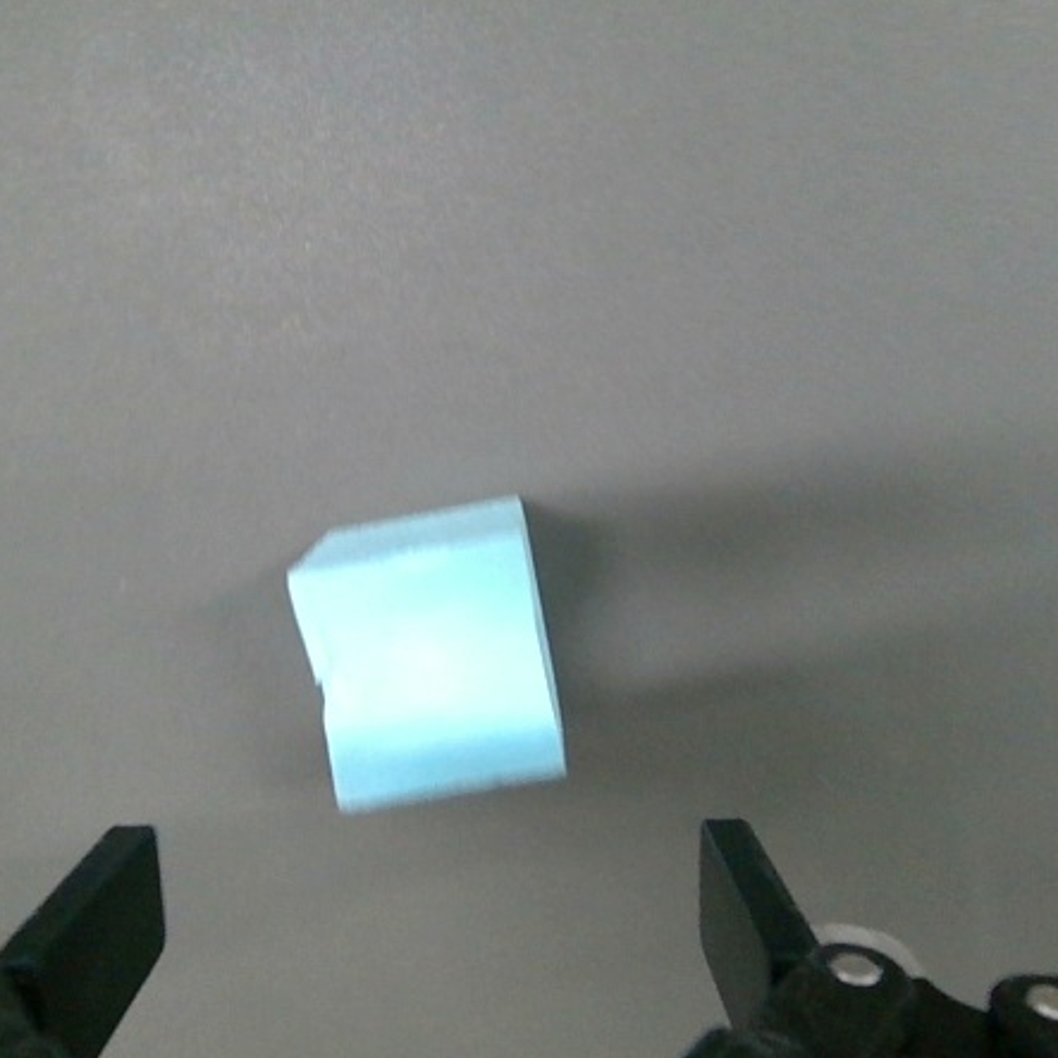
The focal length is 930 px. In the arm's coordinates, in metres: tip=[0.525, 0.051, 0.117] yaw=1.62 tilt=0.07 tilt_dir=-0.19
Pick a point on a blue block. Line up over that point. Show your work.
Blue block: pixel (431, 655)
Going straight down, the gripper lands at: (453, 755)
Gap right in the image ≈ -0.005 m
Gap up in the image ≈ 0.024 m
Image right, in the arm's axes = (cos(yaw), sin(yaw)) = (cos(1.62), sin(1.62)) = (-0.049, 0.999)
Image up, in the arm's axes = (-sin(yaw), cos(yaw)) = (-0.999, -0.049)
Move = gap right × image right + gap up × image up = -0.005 × (-0.049, 0.999) + 0.024 × (-0.999, -0.049) = (-0.024, -0.006) m
New position = tip + move = (0.525, 0.051) + (-0.024, -0.006) = (0.501, 0.045) m
Distance to move = √((-0.024)² + (-0.006)²) = 0.025 m
Already lined up (within 0.02 m)? 0.025 ≥ 0.02, so no
